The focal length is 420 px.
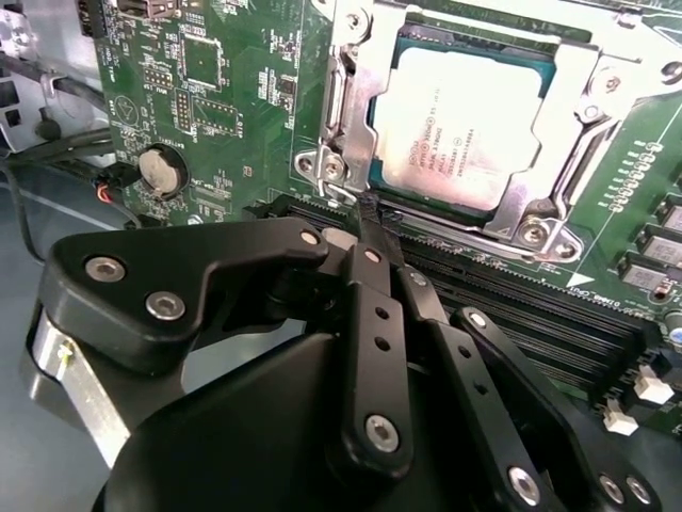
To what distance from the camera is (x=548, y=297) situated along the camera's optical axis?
0.478 feet

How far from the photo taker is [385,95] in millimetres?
126

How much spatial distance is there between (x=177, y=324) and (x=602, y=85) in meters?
0.11

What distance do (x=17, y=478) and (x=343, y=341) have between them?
112 millimetres

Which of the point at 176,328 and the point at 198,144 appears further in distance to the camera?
the point at 198,144

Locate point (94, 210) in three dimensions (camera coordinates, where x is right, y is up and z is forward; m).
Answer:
(-0.129, 0.023, 0.222)

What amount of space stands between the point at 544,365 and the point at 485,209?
0.07m

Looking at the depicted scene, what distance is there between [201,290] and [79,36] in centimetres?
17.1

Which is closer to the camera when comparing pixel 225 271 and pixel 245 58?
pixel 225 271

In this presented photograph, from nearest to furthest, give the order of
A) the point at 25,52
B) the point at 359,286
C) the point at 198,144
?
the point at 359,286
the point at 198,144
the point at 25,52

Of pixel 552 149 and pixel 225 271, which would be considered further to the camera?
pixel 552 149

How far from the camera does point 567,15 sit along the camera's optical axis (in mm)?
104

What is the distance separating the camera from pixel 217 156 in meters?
0.17

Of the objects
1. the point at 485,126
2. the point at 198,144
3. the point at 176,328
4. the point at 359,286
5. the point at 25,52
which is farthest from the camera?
the point at 25,52

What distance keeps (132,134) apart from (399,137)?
0.400 ft

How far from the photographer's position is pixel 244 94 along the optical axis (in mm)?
152

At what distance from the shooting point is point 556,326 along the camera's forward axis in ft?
0.49

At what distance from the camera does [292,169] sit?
0.529ft

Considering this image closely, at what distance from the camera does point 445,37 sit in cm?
11.3

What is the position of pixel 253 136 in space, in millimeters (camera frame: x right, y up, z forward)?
(-33, 45, 160)

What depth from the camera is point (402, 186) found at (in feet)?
0.46

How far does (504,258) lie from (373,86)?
0.07 m

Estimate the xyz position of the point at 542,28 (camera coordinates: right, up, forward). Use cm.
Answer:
(5.2, 5.7, 10.6)
